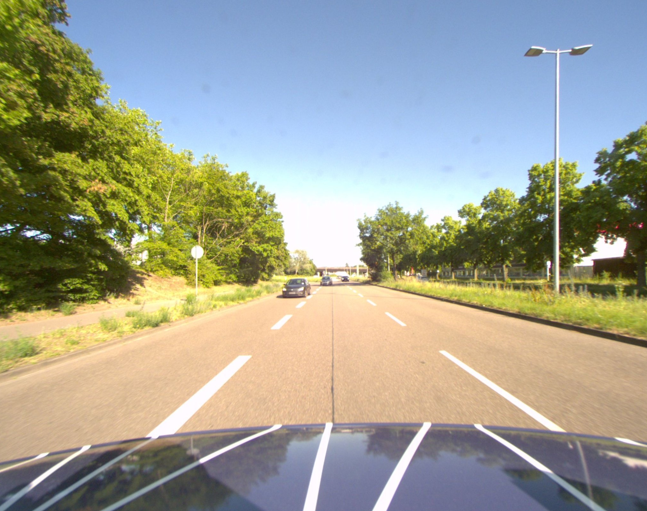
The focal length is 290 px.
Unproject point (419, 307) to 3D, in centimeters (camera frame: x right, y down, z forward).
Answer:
(480, 262, 1419)

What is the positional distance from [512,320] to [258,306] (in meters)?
11.9

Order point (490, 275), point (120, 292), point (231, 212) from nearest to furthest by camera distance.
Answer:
point (120, 292), point (231, 212), point (490, 275)

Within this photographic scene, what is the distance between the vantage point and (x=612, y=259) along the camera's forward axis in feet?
119

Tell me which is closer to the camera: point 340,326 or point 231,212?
point 340,326

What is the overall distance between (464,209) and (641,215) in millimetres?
34310

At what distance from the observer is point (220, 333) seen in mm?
8693

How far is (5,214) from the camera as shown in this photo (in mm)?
9759

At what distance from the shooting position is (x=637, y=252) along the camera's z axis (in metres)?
25.3

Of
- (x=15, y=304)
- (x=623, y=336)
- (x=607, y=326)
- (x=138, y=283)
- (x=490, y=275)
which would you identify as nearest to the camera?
(x=623, y=336)

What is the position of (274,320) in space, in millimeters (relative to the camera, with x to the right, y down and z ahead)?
(-1886, 2526, 11164)

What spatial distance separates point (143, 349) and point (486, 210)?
53200mm

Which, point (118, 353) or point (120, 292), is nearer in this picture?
point (118, 353)

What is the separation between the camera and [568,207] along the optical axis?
112 ft

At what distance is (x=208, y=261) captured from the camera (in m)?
25.4

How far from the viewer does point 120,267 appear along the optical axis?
14280mm

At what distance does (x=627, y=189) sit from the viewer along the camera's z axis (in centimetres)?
2408

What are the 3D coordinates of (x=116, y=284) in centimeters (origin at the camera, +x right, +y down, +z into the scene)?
(-1040, 147, 1476)

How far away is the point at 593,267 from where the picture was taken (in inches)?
1555

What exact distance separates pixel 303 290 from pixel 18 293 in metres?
14.7

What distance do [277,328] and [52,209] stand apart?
26.4ft

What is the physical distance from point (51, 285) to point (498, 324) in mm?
16326

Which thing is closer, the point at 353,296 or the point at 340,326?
the point at 340,326
